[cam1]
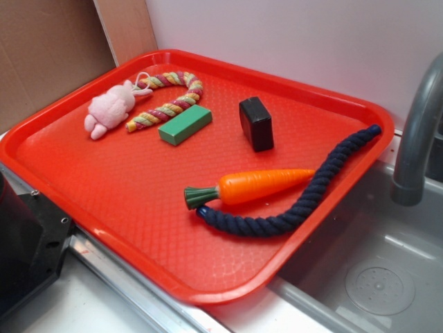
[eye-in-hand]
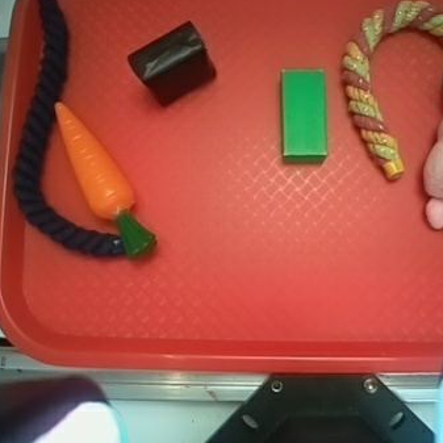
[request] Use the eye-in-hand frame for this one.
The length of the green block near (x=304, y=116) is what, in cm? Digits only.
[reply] 6.1
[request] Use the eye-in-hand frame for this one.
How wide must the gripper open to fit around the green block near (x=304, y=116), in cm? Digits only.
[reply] 2.9
